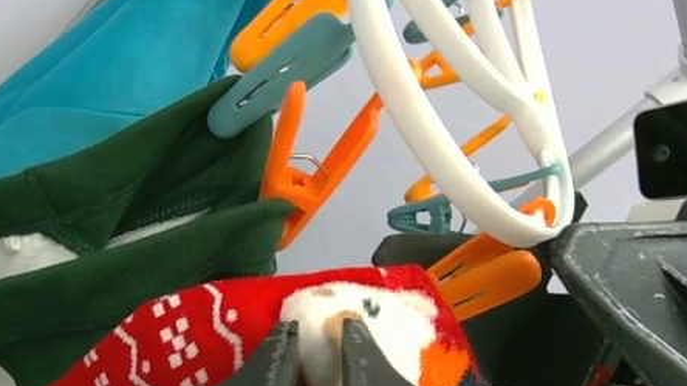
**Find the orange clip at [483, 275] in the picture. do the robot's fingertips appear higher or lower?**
lower

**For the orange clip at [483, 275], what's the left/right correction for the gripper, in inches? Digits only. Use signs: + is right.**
+2.2

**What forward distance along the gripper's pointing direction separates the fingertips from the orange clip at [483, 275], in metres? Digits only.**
0.046

